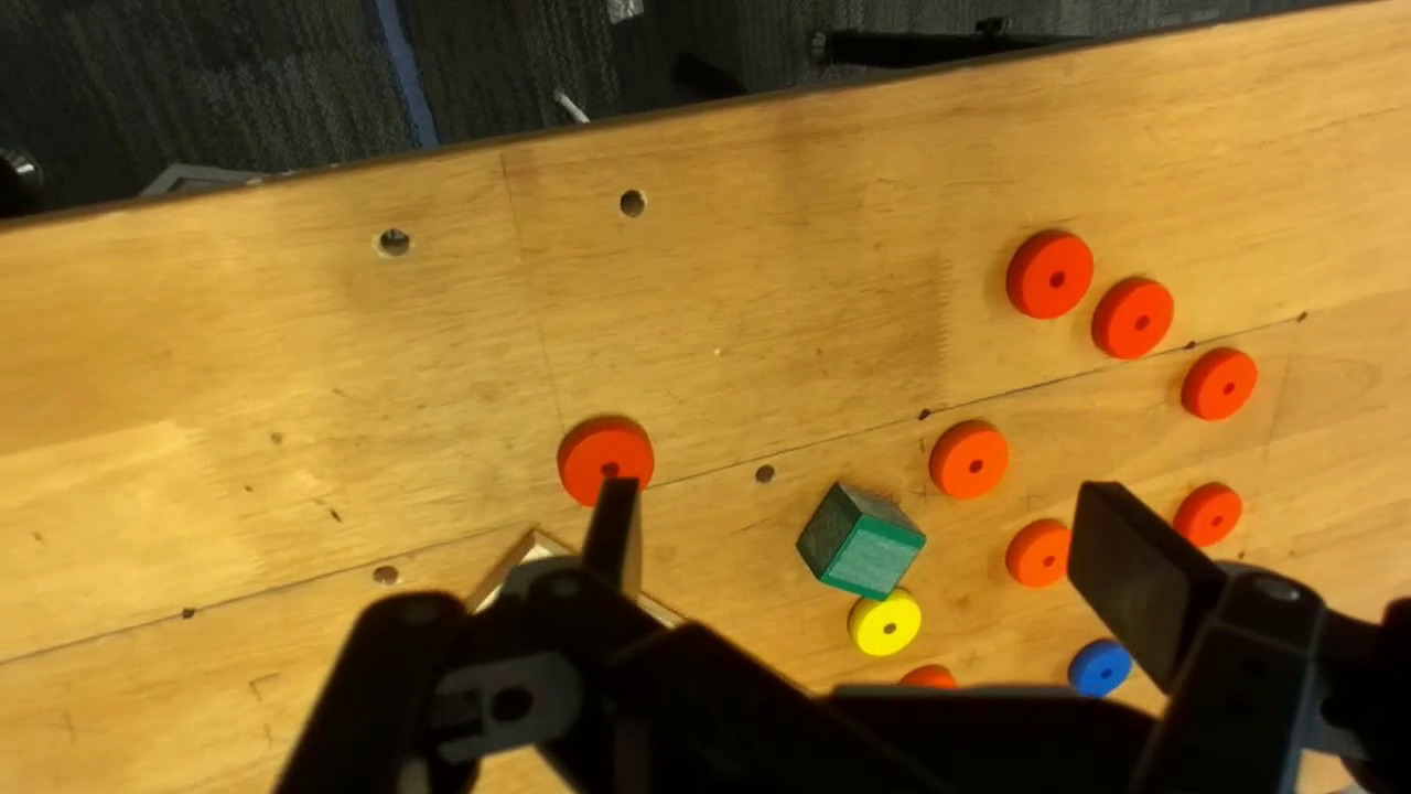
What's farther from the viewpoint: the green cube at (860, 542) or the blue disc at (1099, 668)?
Of the green cube at (860, 542) and the blue disc at (1099, 668), the one with the larger depth is the blue disc.
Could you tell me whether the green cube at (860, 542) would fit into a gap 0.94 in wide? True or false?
false
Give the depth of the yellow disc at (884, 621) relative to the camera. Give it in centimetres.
In camera coordinates, the yellow disc at (884, 621) has a depth of 39.9 cm.
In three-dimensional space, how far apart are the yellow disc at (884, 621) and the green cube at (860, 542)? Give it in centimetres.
The direct distance between the yellow disc at (884, 621) and the green cube at (860, 542) works out to 7.5 cm.
